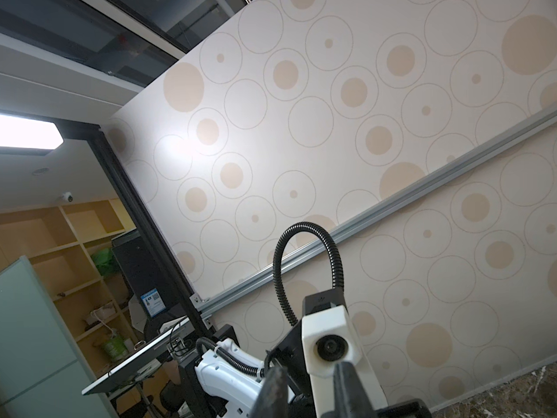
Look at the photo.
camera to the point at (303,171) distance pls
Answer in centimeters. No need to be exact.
From the viewpoint of this photo, the point at (303,171) is 68 centimeters away.
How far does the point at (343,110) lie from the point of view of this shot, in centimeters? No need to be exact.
The distance from the camera to the point at (343,110) is 65 centimeters.
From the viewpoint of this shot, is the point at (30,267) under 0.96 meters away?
no
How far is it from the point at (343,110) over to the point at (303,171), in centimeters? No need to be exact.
In the real scene, the point at (343,110) and the point at (303,171) are separated by 16 centimeters, point to point.
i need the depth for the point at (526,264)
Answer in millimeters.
From the viewpoint of this photo, the point at (526,264) is 581 millimeters away.
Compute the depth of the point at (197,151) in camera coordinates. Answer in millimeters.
Measured from the camera, the point at (197,151) is 744 millimeters away.
